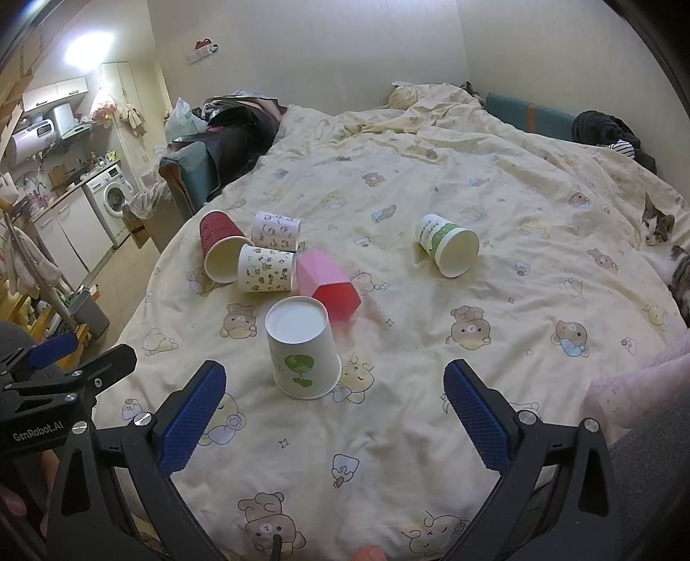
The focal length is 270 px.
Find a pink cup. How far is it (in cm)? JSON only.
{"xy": [322, 281], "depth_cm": 28.7}
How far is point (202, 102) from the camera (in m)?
1.290
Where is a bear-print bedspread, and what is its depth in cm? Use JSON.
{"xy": [559, 304], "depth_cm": 25.2}
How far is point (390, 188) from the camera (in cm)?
54.4
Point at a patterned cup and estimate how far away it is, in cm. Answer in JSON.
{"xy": [264, 269], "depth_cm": 33.9}
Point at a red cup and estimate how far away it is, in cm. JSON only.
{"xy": [224, 240], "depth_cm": 36.0}
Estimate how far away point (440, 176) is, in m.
0.542
